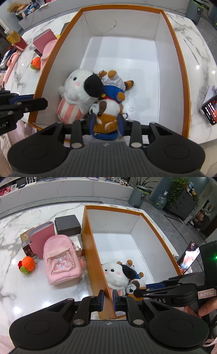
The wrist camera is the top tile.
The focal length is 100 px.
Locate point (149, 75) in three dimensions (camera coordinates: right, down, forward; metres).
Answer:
(0.107, -0.043, 0.239)

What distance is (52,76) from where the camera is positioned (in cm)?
17.1

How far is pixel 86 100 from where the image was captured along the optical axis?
0.17 metres

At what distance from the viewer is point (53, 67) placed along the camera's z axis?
0.554ft

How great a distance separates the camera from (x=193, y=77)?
0.22 meters

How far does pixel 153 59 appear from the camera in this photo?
0.25 m

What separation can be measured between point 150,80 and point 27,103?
0.837 feet

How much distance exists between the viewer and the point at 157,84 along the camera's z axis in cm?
22.9

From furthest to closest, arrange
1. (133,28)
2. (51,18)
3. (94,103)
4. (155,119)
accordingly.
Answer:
(51,18) → (133,28) → (155,119) → (94,103)

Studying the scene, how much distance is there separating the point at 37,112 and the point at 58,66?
0.10m

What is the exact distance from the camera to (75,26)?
0.686 ft

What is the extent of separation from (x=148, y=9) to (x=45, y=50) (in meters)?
0.31

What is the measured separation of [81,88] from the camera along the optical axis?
0.17 m

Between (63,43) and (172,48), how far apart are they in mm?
220

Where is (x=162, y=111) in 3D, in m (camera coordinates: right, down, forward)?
(0.118, 0.040, 0.190)

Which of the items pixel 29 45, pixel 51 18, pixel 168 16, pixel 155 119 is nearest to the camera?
pixel 155 119

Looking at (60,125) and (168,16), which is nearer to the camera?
(60,125)

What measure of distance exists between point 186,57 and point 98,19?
0.30 metres

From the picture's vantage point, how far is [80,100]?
17.1cm

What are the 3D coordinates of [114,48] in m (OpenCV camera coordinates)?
(0.025, -0.129, 0.280)

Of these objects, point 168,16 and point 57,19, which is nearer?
point 168,16

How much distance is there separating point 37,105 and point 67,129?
78mm

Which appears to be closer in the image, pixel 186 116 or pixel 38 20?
pixel 186 116
